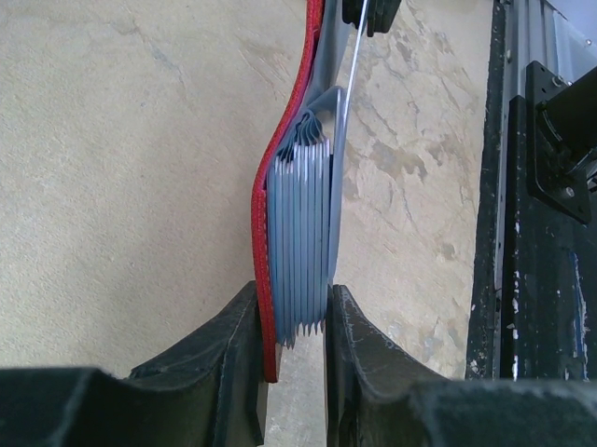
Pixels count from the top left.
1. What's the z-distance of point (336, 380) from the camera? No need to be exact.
approximately 3 centimeters
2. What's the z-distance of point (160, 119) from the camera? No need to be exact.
approximately 21 centimeters
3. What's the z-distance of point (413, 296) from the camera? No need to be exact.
approximately 23 centimeters
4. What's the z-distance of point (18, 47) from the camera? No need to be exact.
approximately 19 centimeters
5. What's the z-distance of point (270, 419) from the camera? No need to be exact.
approximately 6 centimeters
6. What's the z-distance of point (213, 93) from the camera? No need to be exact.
approximately 23 centimeters
